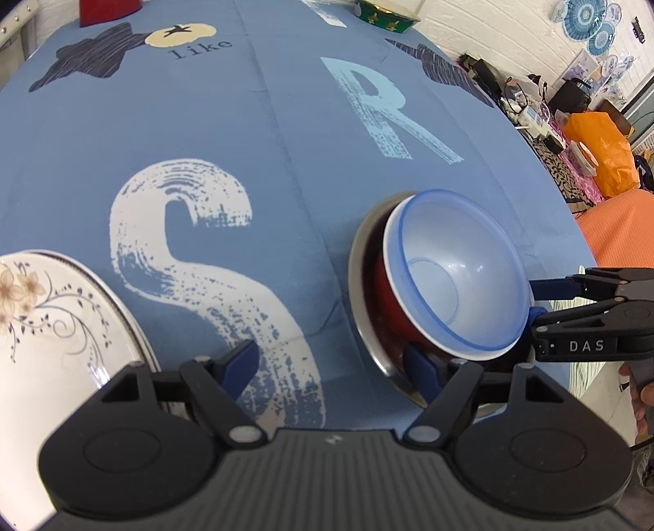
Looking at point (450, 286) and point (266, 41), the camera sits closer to point (450, 286).
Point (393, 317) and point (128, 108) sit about 29.6 centimetres from each other.
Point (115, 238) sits 16.3 centimetres from the camera.
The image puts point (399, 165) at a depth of 27.7 centimetres.
